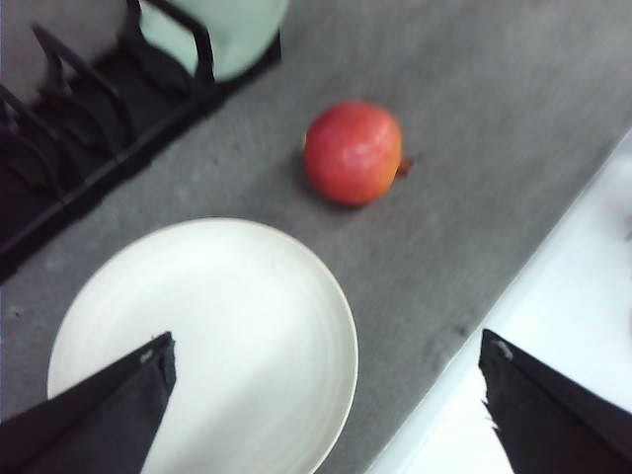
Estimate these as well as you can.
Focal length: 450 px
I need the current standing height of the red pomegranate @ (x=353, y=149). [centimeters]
7.2
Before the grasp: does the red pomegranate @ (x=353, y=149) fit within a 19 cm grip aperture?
Yes.
